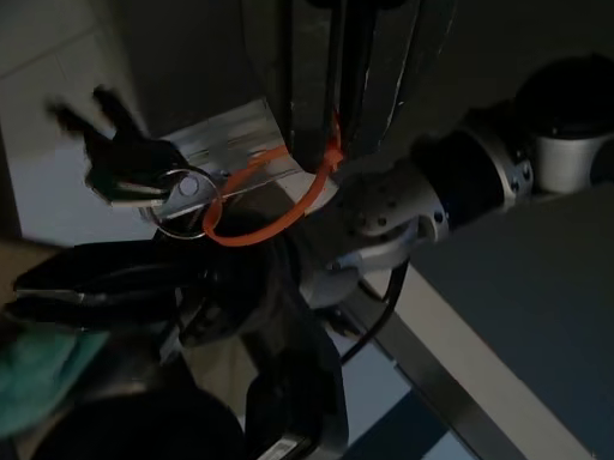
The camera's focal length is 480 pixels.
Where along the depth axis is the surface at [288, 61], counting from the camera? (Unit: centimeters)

I'd say 7 cm.

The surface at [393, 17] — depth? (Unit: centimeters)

Its depth is about 7 cm.

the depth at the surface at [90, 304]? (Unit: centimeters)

The surface at [90, 304] sits about 17 cm away.

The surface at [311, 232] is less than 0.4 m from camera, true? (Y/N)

Y

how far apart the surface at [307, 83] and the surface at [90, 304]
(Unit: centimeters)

Somewhere around 13 cm.

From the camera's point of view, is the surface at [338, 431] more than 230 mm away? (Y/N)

N

